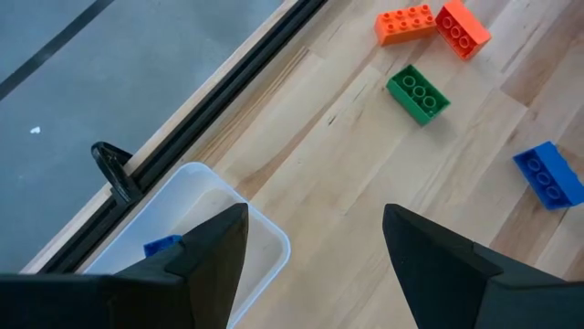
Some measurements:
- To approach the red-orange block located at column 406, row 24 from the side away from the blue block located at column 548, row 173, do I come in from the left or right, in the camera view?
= left
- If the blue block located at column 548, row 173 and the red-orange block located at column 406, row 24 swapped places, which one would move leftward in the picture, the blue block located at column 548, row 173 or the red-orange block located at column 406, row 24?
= the blue block
